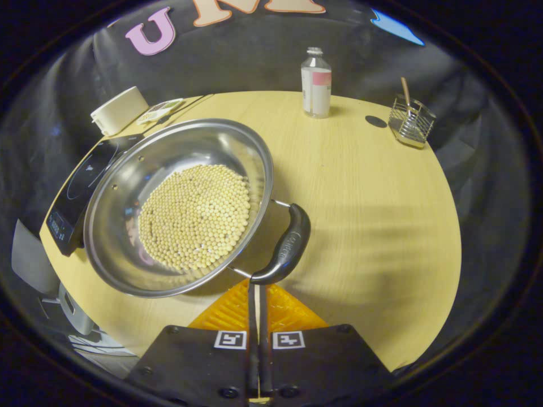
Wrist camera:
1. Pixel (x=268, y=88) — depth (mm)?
~479 mm
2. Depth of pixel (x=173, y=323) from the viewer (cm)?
~15.5 cm
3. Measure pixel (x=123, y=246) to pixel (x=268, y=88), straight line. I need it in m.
~0.607 m
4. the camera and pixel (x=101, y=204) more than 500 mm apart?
no
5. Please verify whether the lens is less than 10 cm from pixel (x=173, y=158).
no
